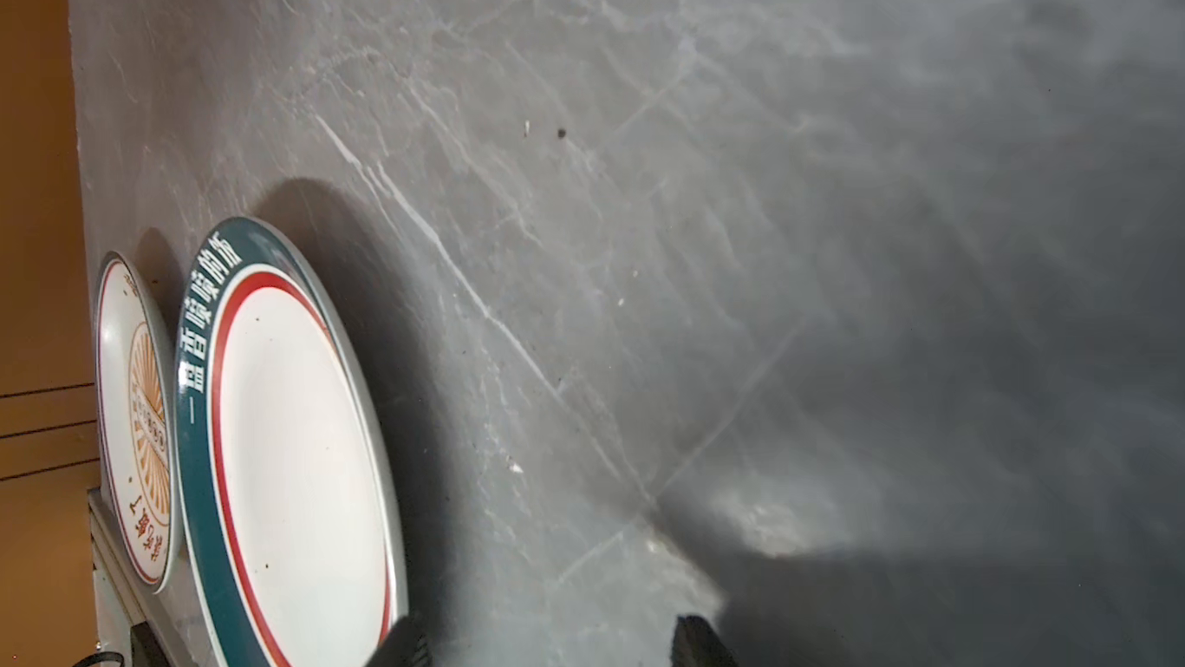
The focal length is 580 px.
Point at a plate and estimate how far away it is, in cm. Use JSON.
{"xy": [130, 338], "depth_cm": 36.9}
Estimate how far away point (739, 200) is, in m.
0.091
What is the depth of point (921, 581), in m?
0.078
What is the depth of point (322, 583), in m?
0.199
